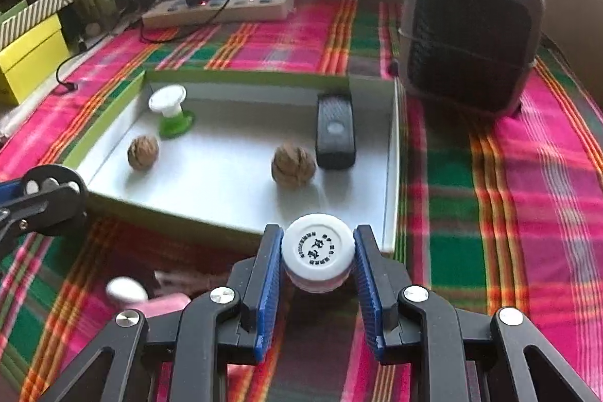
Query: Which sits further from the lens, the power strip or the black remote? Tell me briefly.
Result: The power strip.
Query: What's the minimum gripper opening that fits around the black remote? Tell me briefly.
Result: It measures about 2.6 cm.
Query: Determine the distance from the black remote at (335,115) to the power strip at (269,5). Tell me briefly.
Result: My estimate is 27.2 cm.
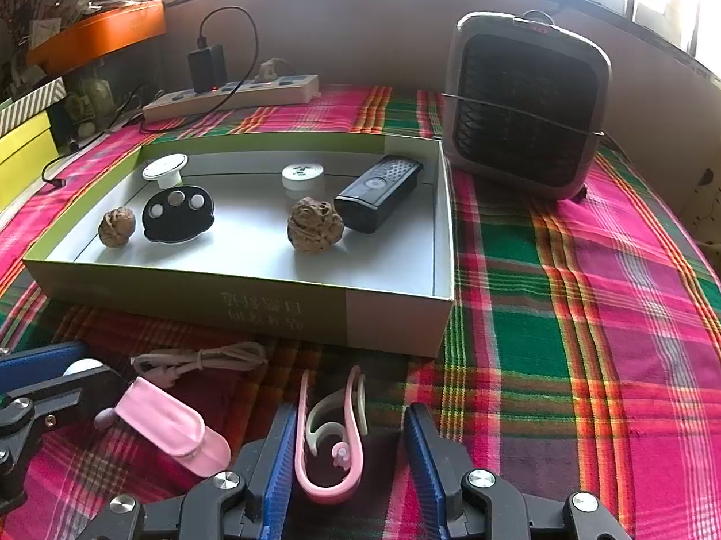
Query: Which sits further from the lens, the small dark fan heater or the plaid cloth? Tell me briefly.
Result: The small dark fan heater.
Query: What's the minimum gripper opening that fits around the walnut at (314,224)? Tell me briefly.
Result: It measures about 2.8 cm.
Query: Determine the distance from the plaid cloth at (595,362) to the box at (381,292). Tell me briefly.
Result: My estimate is 11.5 cm.
